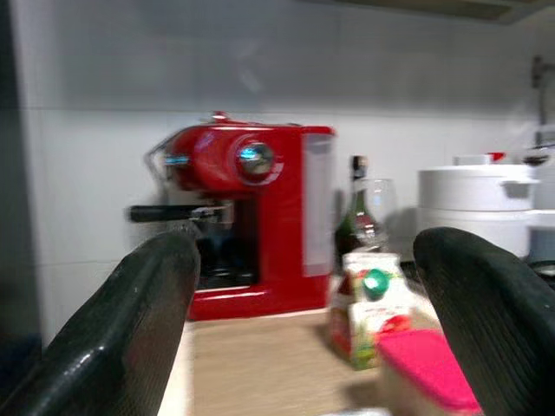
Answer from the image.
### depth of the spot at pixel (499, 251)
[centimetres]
7.3 cm.

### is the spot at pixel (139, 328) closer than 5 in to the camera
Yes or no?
Yes.

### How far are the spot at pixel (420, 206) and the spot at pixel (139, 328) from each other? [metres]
0.622 m.

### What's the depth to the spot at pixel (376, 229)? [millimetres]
587 mm.

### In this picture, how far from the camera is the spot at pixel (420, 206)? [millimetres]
622 mm.

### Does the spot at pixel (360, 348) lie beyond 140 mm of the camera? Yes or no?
Yes.

